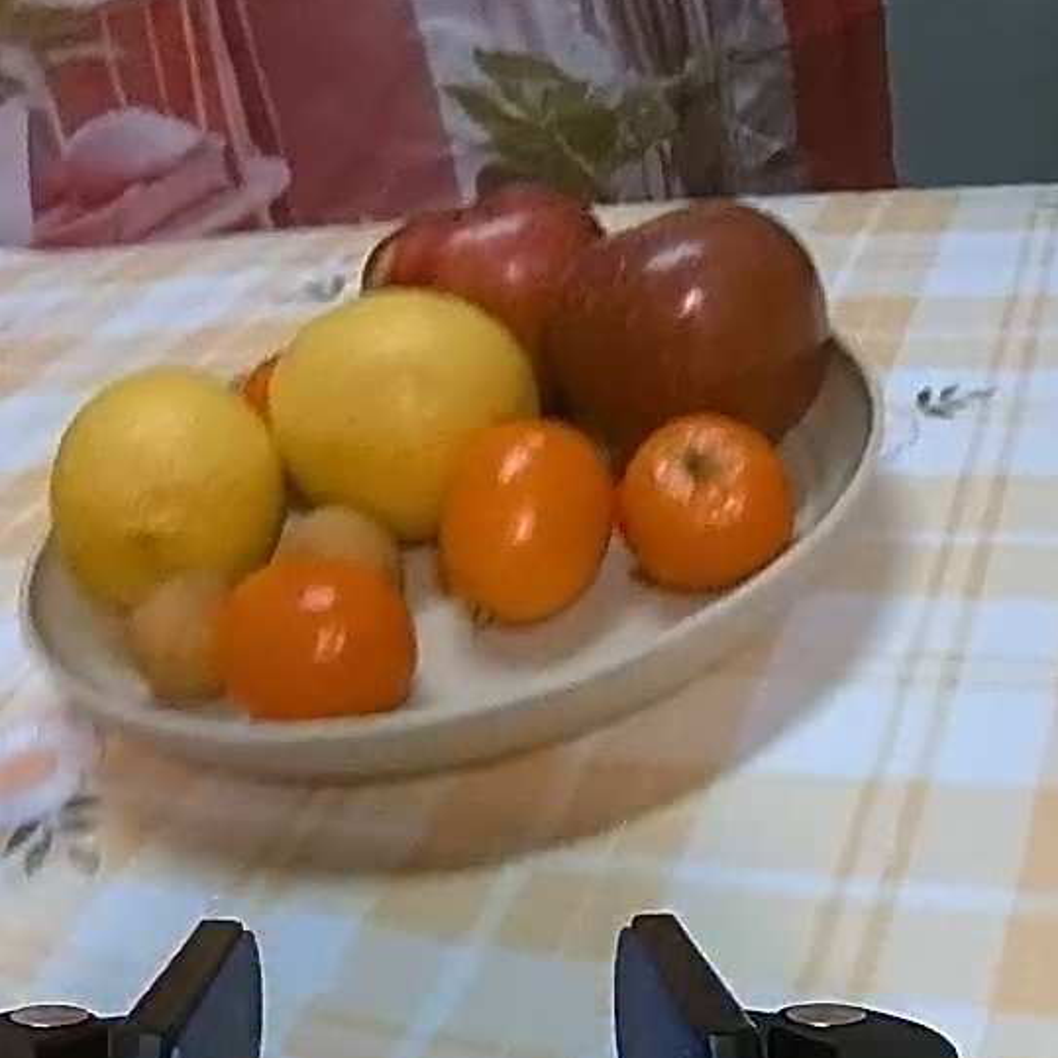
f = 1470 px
Carrying the brownish fruit at [691, 311] to the tangerine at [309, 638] means a horizontal move to the left in the frame.
If the robot picked up the brownish fruit at [691, 311], it would carry it to the orange at [517, 540] by moving it to the left in the frame.
If the brownish fruit at [691, 311] were picked up and set down at the beige plate at [483, 719], it would have traveled across the image to the left.
Vertical direction of the orange at [517, 540] from the beige plate at [483, 719] in the frame: up
The brownish fruit at [691, 311] is the target; the vertical direction the tangerine needs to travel in the image is up.
